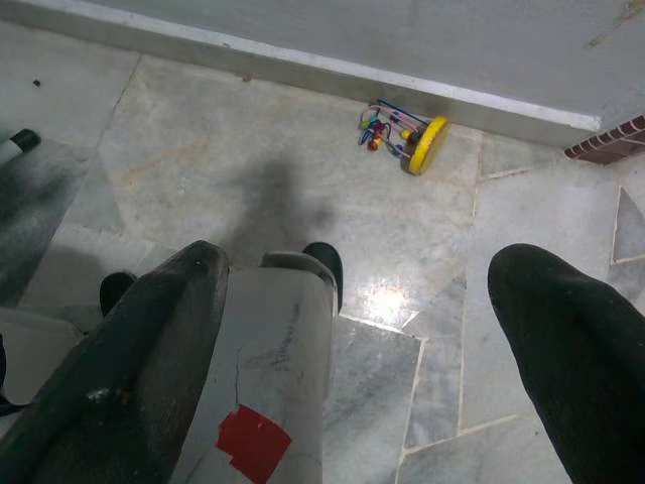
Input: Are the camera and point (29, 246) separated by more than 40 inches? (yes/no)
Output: no
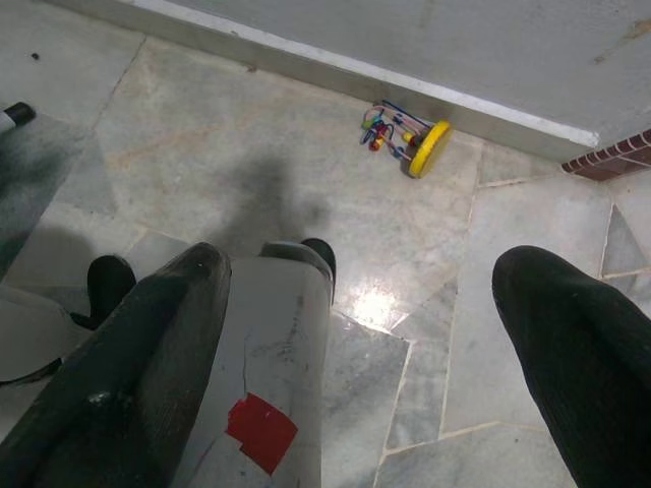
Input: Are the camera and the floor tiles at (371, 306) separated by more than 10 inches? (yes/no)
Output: yes
